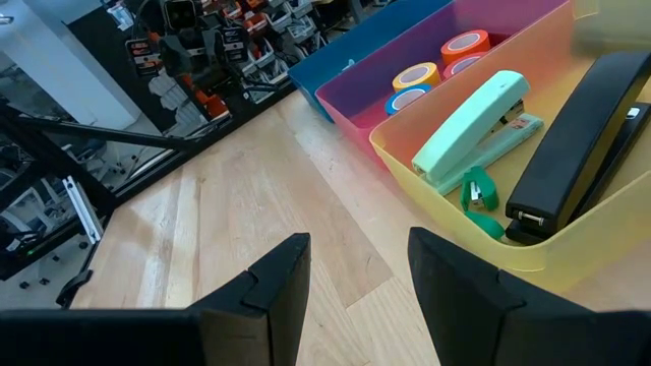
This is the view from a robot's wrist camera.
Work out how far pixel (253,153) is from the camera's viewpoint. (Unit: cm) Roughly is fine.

Pixel (253,153) sits about 47 cm away.

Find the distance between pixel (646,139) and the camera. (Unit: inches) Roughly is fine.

It's 9 in away.

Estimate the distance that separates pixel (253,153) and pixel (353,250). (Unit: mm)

About 262 mm, straight-line.

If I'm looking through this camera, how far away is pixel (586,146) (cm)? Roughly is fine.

Its depth is about 19 cm.

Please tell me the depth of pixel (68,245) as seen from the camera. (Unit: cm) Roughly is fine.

Its depth is about 55 cm.

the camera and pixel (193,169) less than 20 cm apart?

no

